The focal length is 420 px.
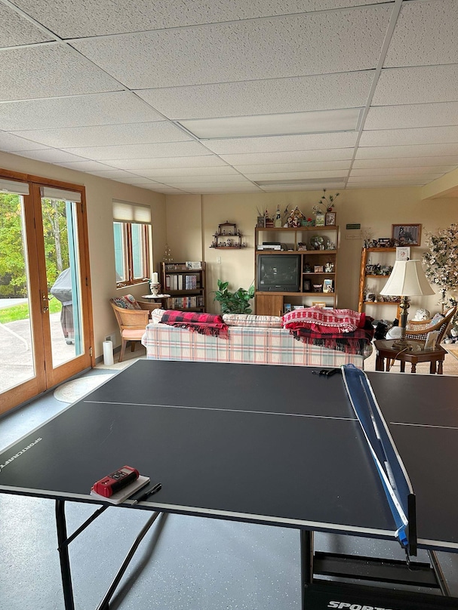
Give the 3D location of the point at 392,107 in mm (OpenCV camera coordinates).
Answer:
(1001, -1206, 2590)

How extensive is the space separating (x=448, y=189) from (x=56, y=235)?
4.80 m

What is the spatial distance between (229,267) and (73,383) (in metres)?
3.81

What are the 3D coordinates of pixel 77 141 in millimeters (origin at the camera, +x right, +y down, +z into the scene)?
(-1218, -1311, 3396)

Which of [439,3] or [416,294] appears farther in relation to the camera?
[416,294]

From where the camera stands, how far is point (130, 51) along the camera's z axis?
1770mm

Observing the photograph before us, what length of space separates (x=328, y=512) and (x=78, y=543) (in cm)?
164

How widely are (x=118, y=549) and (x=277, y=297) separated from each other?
5309 millimetres

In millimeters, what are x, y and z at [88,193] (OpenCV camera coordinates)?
(-1721, -1363, 5175)

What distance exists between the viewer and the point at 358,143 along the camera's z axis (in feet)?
11.7

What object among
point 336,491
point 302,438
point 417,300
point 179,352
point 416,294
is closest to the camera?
point 336,491

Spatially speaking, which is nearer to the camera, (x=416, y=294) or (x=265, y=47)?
(x=265, y=47)

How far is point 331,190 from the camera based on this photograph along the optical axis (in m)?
7.08

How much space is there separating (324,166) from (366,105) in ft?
7.45

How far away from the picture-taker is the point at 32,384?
4223mm

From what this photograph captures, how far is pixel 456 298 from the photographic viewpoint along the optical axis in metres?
6.94

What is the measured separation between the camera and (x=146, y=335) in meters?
4.27

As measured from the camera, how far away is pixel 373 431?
64.4 inches

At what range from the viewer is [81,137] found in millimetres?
3272

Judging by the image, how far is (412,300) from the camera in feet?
23.0

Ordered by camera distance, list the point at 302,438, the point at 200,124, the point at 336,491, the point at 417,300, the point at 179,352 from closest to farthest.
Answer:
the point at 336,491
the point at 302,438
the point at 200,124
the point at 179,352
the point at 417,300

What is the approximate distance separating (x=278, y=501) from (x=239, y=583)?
0.96 meters

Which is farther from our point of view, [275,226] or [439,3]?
[275,226]
